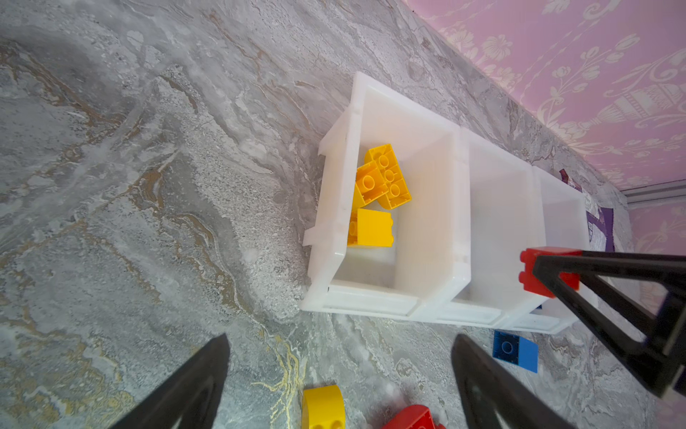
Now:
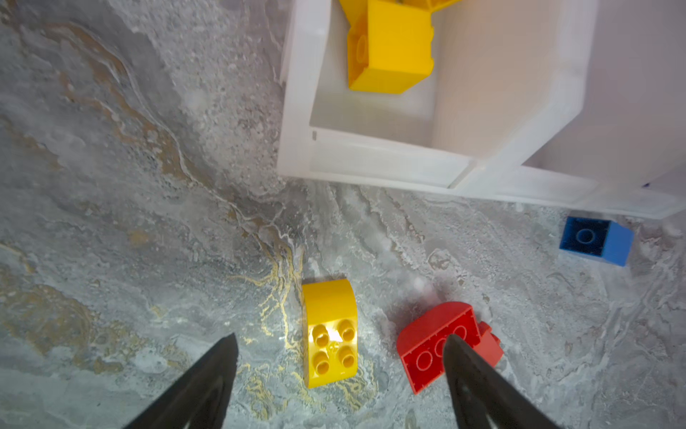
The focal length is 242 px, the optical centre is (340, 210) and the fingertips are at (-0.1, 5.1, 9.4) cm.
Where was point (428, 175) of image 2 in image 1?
[393, 308]
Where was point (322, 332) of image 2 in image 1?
out of view
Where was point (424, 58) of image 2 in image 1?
[388, 237]
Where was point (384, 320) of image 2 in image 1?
[363, 422]
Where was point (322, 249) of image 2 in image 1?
[320, 360]
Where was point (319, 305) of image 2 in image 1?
[315, 408]
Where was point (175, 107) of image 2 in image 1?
[237, 260]
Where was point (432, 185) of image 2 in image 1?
[395, 314]
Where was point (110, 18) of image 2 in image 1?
[211, 210]
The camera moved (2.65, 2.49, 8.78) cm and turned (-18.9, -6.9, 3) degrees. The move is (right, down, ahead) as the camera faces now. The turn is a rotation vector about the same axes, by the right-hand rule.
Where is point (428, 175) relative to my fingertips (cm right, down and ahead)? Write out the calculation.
In image 1: (393, 308)
Lens distortion: small, but non-square pixels can throw off triangulation
Estimated depth ≈ 13.8 cm
Right of the camera = (x - centre x) · depth / focal length = (428 - 340) · 13.8 / 242 = 5.0 cm
Down from the camera = (y - centre y) · depth / focal length = (175 - 210) · 13.8 / 242 = -2.0 cm
Offset = (right, down, depth) - fingertips = (5.0, -2.0, 13.8) - (-0.1, 5.1, 9.4) = (5.1, -7.1, 4.4) cm
Is that point where the fingertips would close? no
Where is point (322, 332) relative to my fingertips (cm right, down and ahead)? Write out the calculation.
In image 1: out of view, so can't triangulate
Estimated depth ≈ 14.1 cm
Right of the camera ≈ -1.0 cm
Down from the camera ≈ 6.7 cm
Offset = (right, down, depth) - fingertips = (-1.0, 6.7, 14.1) - (-0.1, 5.1, 9.4) = (-0.9, 1.6, 4.7) cm
Is that point where the fingertips would close? no
